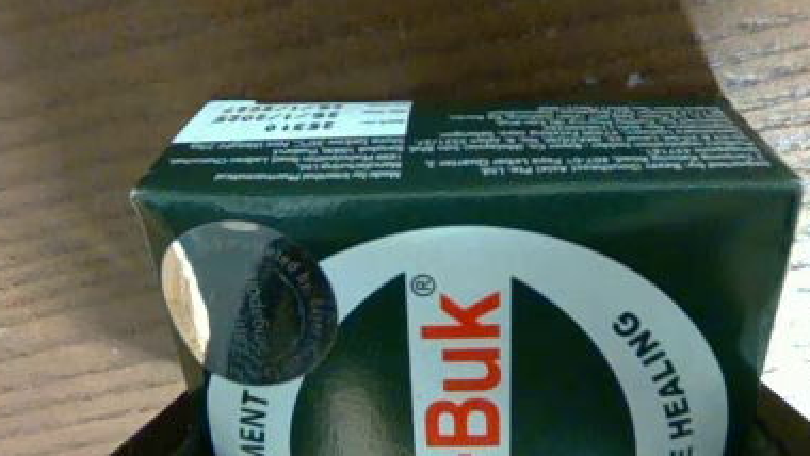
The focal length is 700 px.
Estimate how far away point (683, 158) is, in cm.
6.6
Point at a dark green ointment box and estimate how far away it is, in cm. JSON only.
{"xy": [472, 280], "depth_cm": 6.3}
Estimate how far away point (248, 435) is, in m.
0.071
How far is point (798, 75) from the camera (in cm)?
8.2
